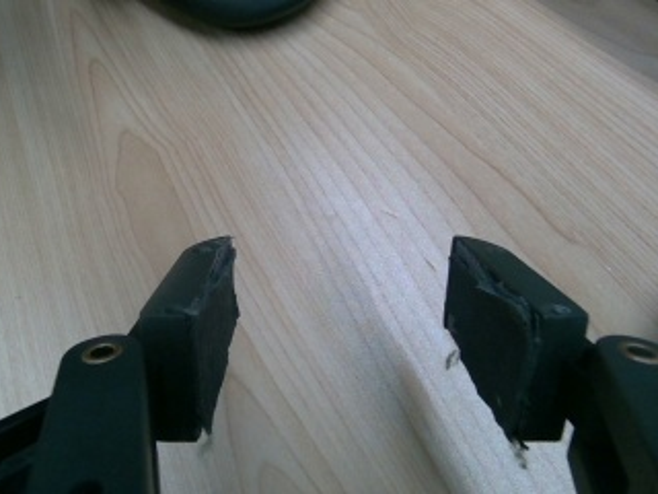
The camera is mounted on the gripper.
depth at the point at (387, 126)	19.3 cm.
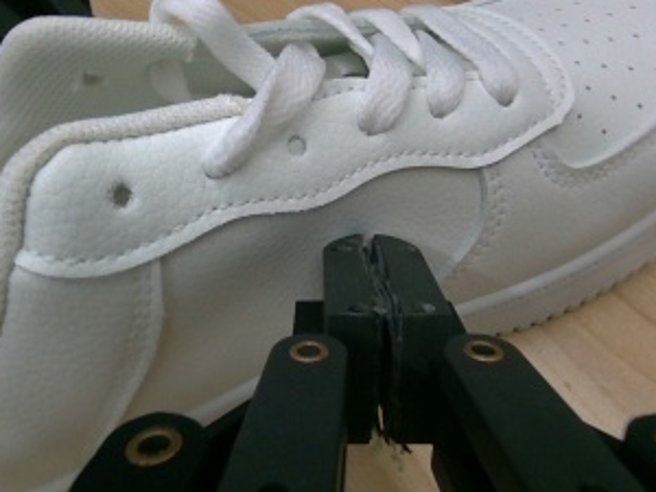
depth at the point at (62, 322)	8.9 cm.
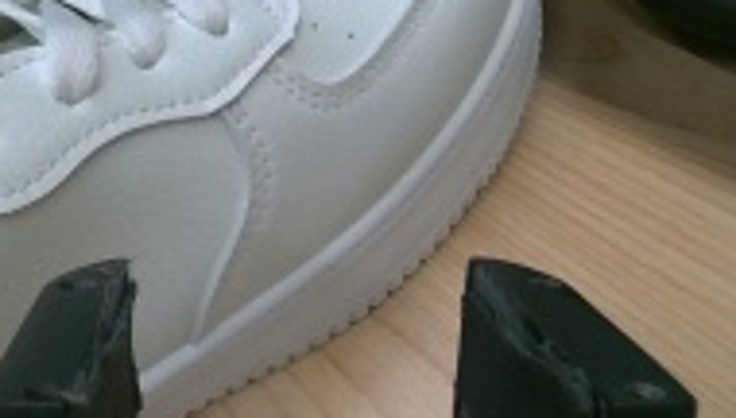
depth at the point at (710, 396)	17.1 cm.
